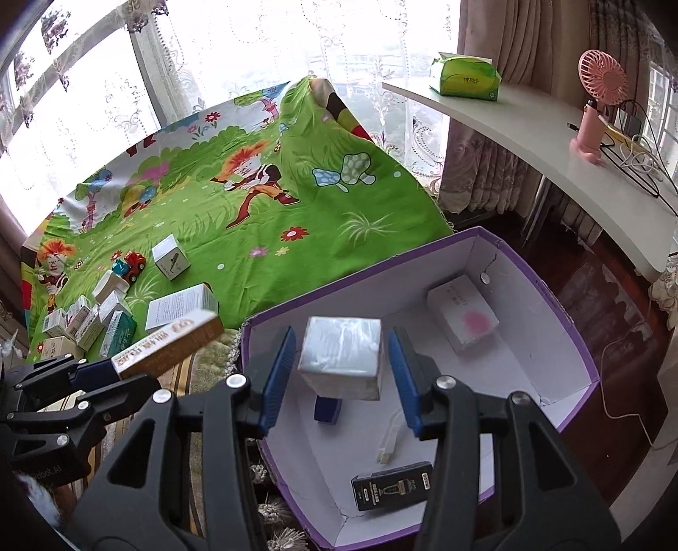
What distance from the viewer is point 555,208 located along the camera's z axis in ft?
3.390

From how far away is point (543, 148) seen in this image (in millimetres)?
256

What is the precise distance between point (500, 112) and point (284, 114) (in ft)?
1.388

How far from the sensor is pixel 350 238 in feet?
0.994

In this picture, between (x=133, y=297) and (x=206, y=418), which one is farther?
(x=133, y=297)

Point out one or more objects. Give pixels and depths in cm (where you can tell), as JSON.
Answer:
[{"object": "open purple-rimmed storage box", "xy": [538, 328], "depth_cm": 23.9}, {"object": "white cube-shaped box", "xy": [341, 358], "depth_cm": 10.1}, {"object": "black carton", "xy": [391, 485]}, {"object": "pink-marked white box", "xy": [461, 311], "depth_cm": 30.6}]

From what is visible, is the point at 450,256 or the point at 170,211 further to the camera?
the point at 170,211

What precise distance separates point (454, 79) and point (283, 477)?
2.071 ft

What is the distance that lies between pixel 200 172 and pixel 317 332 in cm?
56.5

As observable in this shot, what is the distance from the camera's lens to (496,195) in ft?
3.152

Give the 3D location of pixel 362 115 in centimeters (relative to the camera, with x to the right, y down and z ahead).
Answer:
(5.9, -44.8, 69.7)

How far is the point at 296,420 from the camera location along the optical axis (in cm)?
26.3

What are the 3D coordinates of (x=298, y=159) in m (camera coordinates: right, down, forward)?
(-0.073, -0.170, 0.398)

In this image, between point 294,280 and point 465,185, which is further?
point 465,185

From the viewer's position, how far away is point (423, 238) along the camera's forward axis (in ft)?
0.990

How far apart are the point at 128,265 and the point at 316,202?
327 millimetres

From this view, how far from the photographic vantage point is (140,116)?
50.0 cm

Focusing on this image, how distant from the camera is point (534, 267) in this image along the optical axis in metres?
1.005
